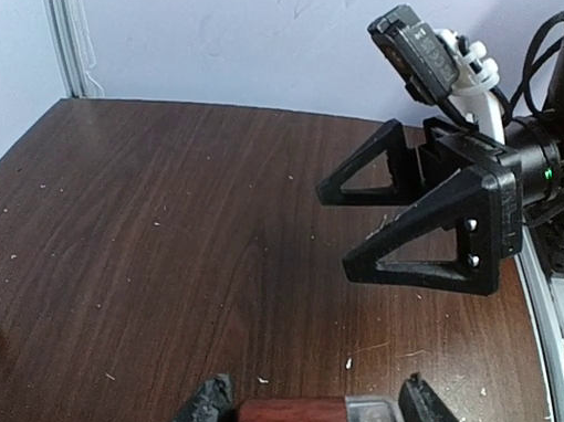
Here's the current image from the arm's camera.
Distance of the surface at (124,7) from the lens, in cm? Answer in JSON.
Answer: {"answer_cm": 51.0}
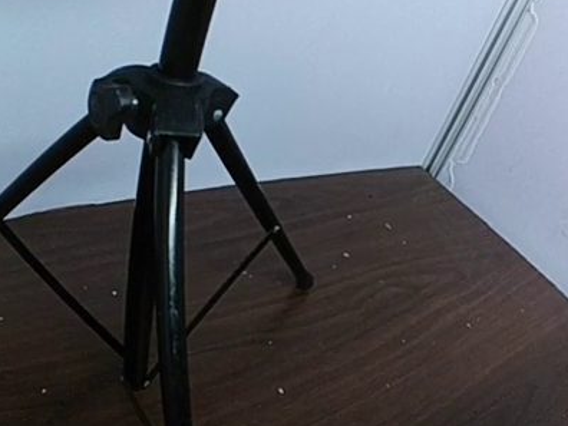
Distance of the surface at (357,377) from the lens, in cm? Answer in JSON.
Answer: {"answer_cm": 43.1}
